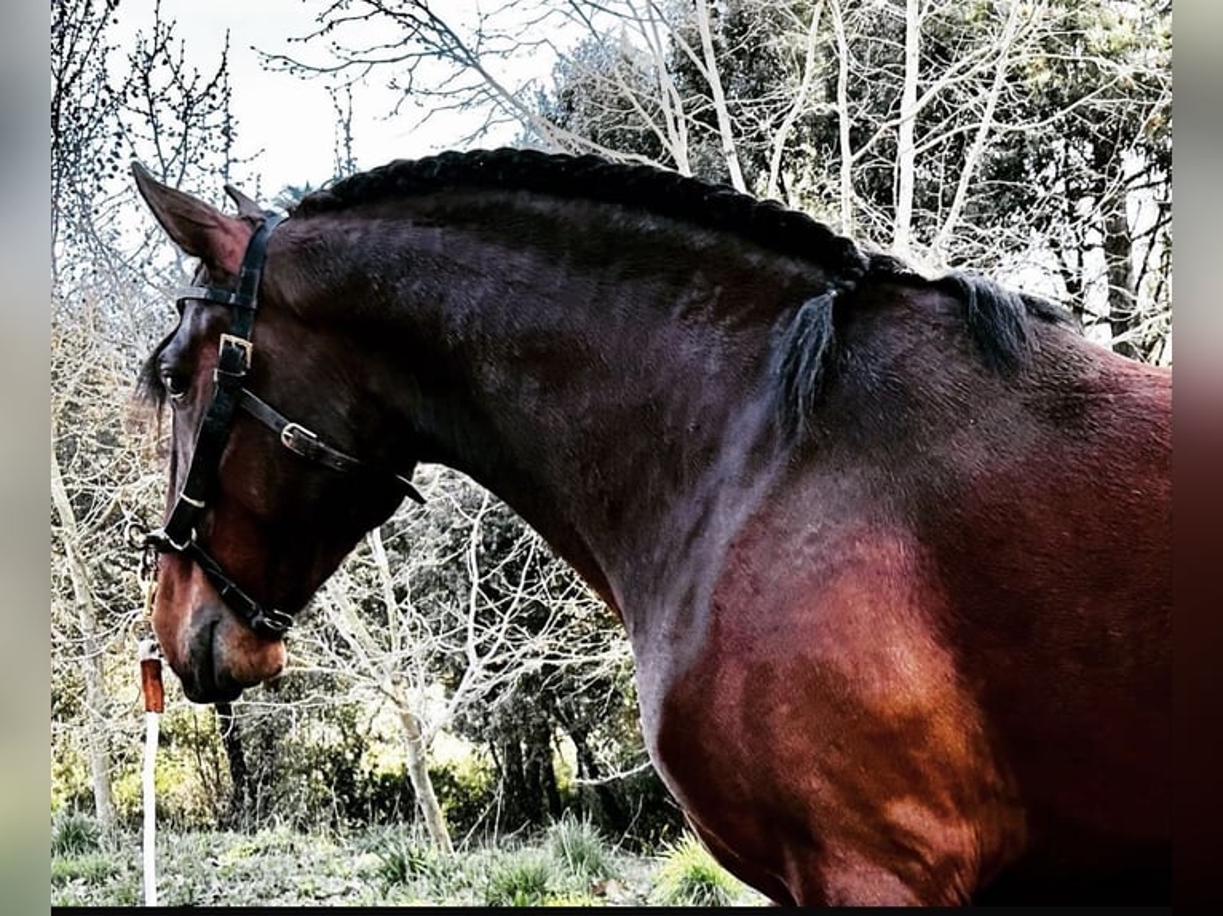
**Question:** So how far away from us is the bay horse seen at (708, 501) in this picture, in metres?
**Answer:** 2.146 metres

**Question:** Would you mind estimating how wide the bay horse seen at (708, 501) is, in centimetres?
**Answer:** 70.3 centimetres

